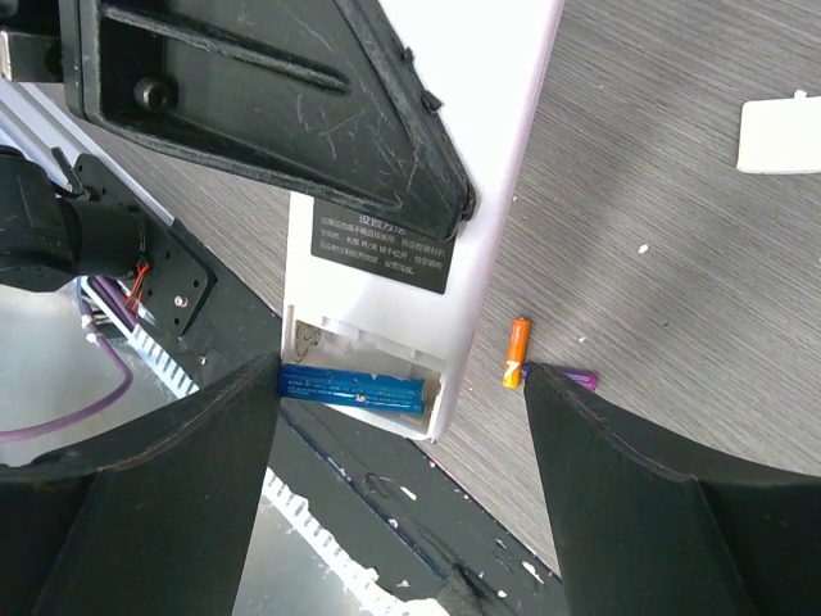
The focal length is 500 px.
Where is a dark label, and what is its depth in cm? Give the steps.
Position in the image: (349, 238)
Endpoints: (313, 227), (449, 267)
Span in pixels = sqrt((449 - 313)**2 + (267 - 227)**2) = 142 px
True span ~ 3.5 cm
Distance from the camera = focal length * true span / span in pixels = 500 * 3.5 / 142 = 12.3 cm
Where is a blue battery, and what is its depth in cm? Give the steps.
Position in the image: (375, 392)
Endpoints: (278, 380), (422, 397)
Span in pixels = sqrt((422 - 278)**2 + (397 - 380)**2) = 145 px
True span ~ 4.1 cm
Distance from the camera = focal length * true span / span in pixels = 500 * 4.1 / 145 = 14.1 cm
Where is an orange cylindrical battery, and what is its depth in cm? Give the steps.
Position in the image: (517, 349)
Endpoints: (511, 388), (522, 318)
Span in pixels = sqrt((522 - 511)**2 + (388 - 318)**2) = 71 px
True span ~ 4.3 cm
Distance from the camera = focal length * true span / span in pixels = 500 * 4.3 / 71 = 30.3 cm
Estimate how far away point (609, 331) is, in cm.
29.1
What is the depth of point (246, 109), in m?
0.11
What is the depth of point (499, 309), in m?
0.32
